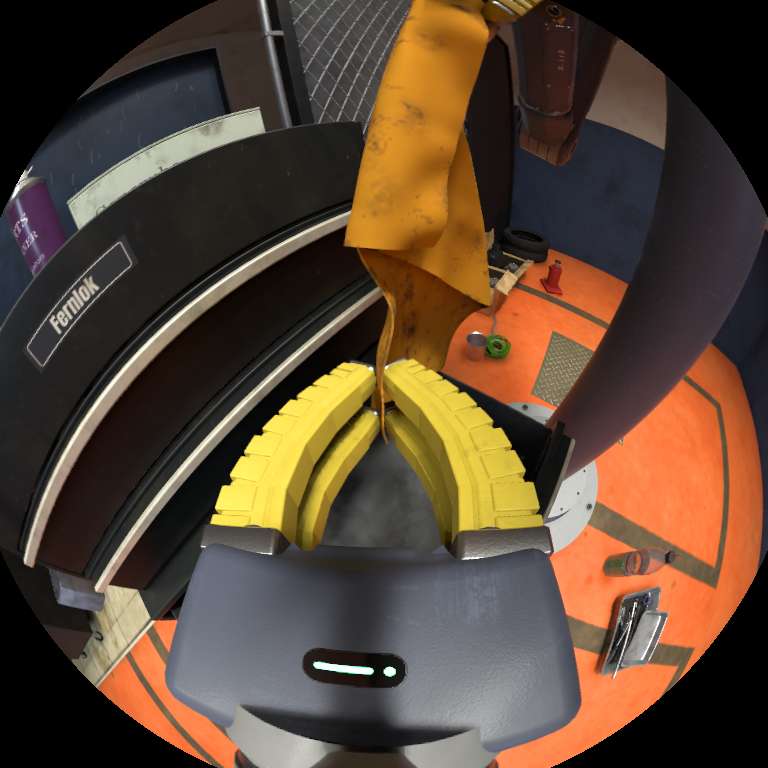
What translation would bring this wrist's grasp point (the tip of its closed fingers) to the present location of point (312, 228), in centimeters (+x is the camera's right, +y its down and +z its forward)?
(-5.2, -12.4, 1.4)

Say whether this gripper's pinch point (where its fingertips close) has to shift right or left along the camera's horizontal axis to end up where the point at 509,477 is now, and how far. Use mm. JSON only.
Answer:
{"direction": "right", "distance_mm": 39}

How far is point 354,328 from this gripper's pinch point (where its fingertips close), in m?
0.152

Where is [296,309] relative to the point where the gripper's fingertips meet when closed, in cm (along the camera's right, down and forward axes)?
(-7.7, -7.4, 6.4)

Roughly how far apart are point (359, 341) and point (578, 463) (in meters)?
0.491

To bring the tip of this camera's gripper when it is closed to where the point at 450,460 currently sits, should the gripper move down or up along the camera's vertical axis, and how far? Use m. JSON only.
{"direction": "down", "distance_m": 0.017}

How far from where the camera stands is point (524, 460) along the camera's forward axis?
32.5 cm

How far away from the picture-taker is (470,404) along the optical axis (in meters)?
0.096

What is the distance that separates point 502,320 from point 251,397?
125.4cm

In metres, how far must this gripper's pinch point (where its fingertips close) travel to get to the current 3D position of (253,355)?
0.124

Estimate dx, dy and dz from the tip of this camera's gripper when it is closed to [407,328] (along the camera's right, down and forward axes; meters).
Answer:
(0.020, -0.051, 0.049)

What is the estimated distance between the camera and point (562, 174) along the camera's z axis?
1.144 metres

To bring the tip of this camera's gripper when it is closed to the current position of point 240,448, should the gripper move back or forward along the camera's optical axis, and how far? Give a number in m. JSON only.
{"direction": "forward", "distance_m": 0.068}

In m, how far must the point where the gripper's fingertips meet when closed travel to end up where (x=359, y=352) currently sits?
0.169

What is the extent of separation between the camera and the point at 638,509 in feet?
1.644

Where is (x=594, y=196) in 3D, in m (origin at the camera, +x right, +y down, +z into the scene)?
(1.668, -1.485, 1.088)

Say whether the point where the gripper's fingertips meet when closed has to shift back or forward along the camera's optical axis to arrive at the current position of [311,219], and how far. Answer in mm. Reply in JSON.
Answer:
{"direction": "forward", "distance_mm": 27}

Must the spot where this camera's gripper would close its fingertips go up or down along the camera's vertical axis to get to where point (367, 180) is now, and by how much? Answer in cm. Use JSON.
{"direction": "up", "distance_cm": 8.2}

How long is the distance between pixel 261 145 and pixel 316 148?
0.162ft

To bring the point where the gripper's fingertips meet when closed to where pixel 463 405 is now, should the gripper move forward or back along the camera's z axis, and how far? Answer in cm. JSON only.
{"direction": "back", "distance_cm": 5.1}
